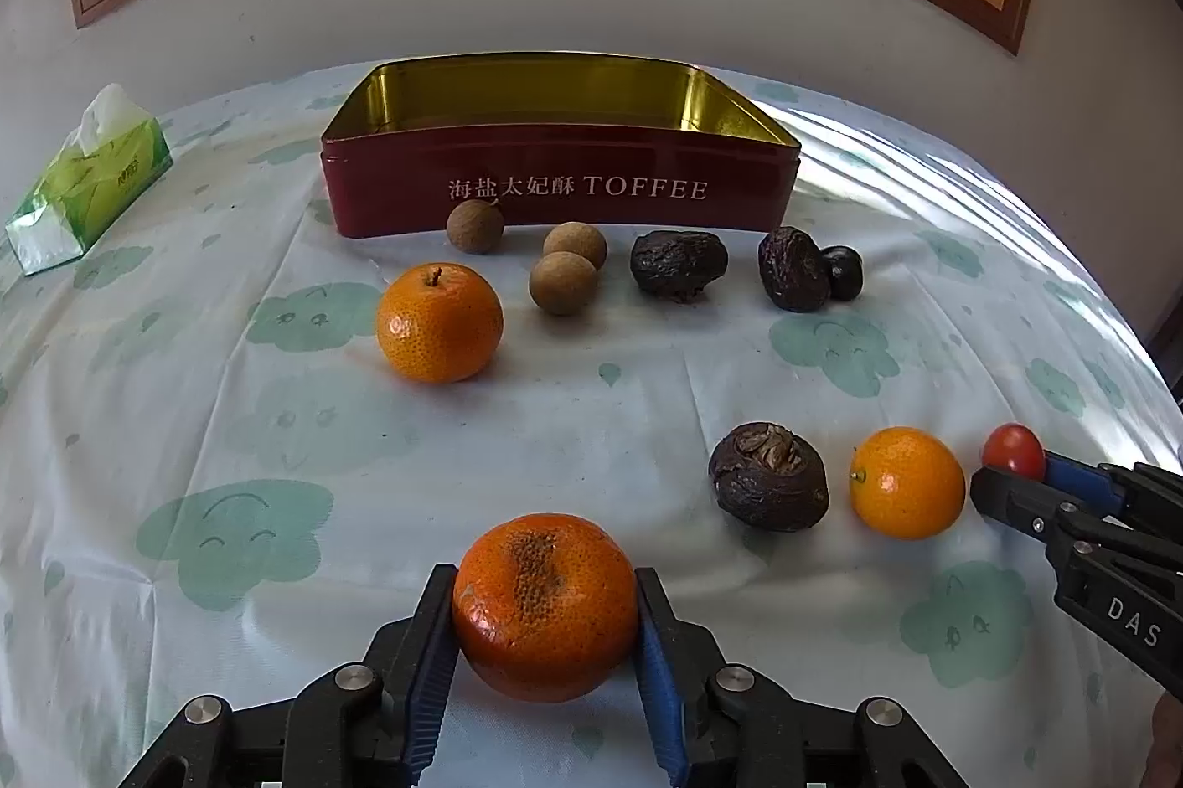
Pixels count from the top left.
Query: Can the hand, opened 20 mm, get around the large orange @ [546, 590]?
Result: no
